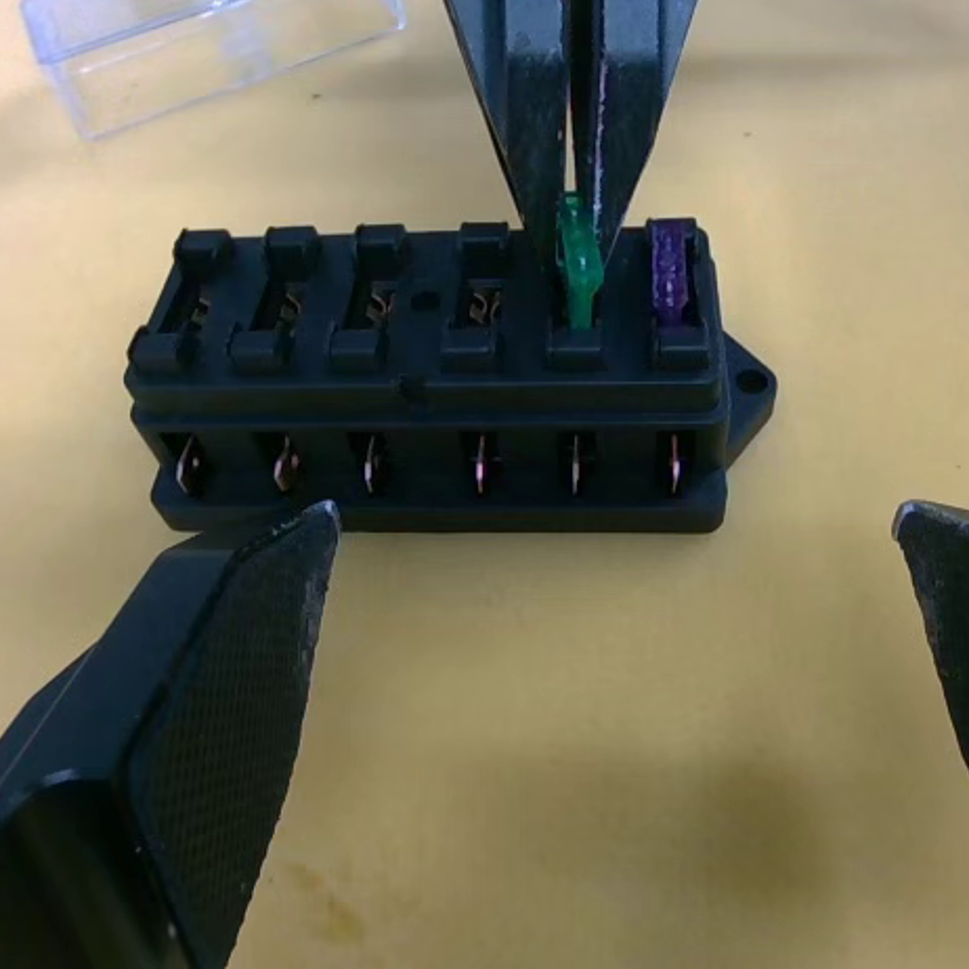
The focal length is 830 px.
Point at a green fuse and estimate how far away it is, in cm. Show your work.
Pixel: (575, 282)
Edge pixels: (580, 196), (580, 330)
Size in pixels = 330 - 196 = 134 px
Physical size ≈ 1.9 cm
Distance from the camera = focal length * physical size / size in pixels = 830 * 1.9 / 134 = 11.8 cm
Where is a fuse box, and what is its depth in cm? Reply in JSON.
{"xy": [437, 393], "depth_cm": 11.8}
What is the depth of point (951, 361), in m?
0.147
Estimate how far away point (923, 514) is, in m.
0.096
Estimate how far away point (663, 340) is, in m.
0.111
